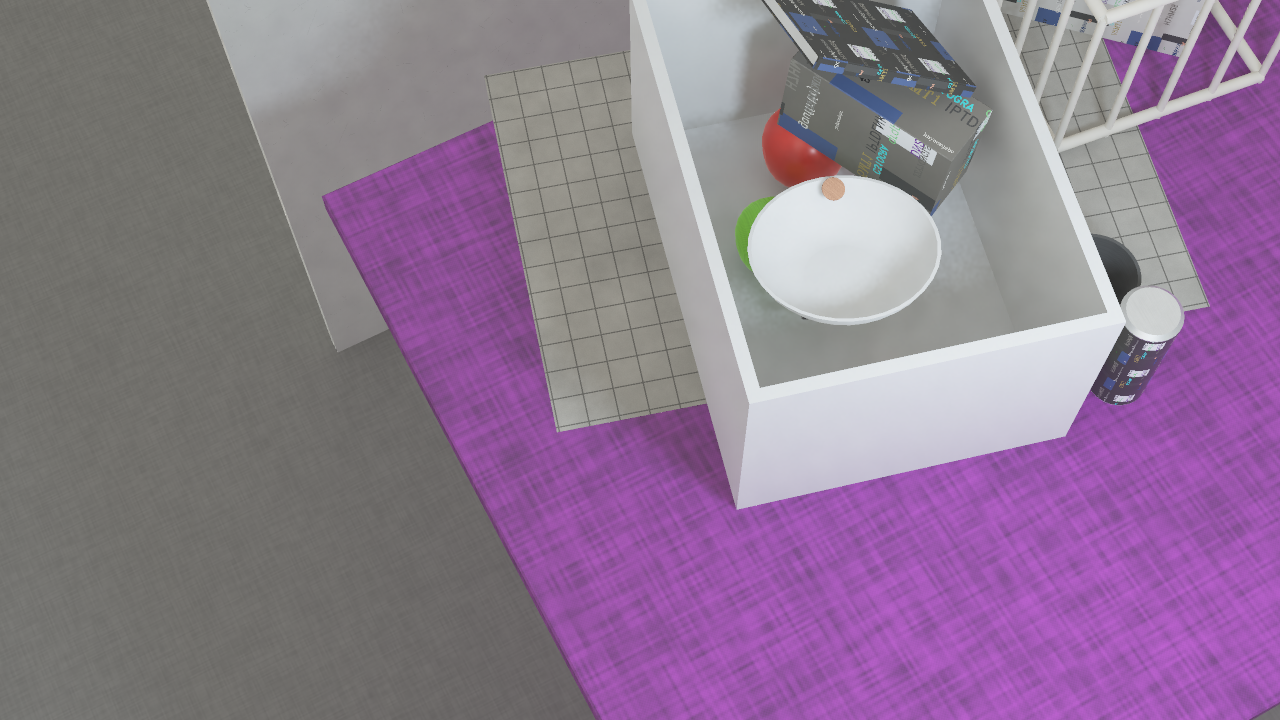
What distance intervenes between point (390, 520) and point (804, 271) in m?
1.03

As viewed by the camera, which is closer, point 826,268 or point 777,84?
point 826,268

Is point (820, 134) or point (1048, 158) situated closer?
point (1048, 158)

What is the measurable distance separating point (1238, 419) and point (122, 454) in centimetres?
149.6

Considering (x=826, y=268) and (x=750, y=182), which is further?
(x=750, y=182)

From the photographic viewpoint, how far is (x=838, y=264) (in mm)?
1472

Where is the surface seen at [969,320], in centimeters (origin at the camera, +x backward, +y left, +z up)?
(-158.3, -30.0, 3.6)

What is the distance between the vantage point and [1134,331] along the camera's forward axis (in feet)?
4.70

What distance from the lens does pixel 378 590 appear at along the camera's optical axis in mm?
2289

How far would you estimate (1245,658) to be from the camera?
1446 millimetres

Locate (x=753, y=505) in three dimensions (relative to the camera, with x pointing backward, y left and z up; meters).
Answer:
(-1.507, -0.098, -0.126)

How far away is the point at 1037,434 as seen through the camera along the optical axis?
151.4 cm

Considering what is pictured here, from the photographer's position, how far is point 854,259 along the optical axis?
4.836ft

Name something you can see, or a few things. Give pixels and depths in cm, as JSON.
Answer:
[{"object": "book", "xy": [870, 43], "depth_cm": 143.9}, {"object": "box", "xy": [885, 129], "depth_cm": 147.4}]

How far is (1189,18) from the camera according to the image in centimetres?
166.0

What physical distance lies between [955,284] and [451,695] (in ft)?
3.16

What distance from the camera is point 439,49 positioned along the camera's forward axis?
1982mm

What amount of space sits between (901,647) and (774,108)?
54.1 centimetres
